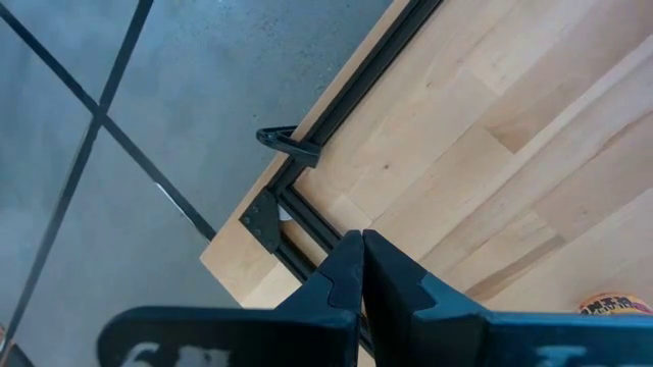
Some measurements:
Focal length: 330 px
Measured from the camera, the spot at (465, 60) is 30.9 centimeters away.
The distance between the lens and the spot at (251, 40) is 130.4 centimeters.
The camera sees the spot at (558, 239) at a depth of 31.0 centimeters.
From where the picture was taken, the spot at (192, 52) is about 142.1 centimeters away.
